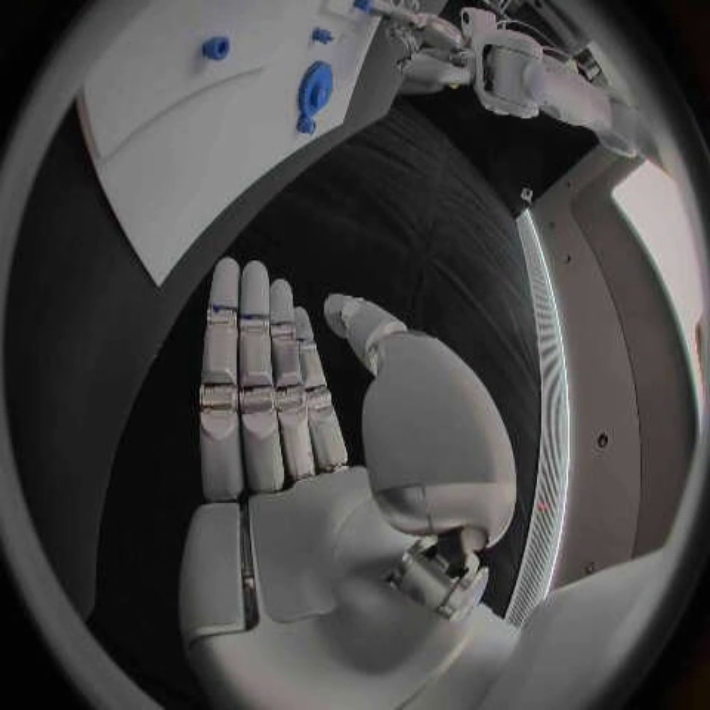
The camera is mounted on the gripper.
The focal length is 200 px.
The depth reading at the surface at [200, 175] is 11.8 cm.
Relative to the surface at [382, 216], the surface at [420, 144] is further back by 38.3 cm.
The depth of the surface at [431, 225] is 107.0 cm.
